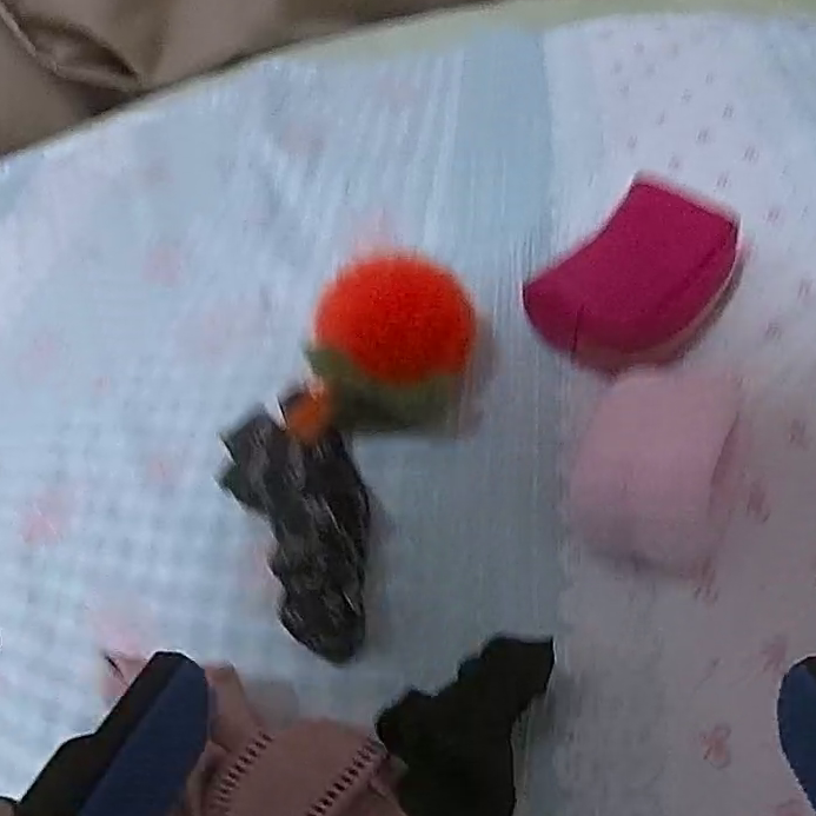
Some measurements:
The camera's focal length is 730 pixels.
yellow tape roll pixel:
not in view
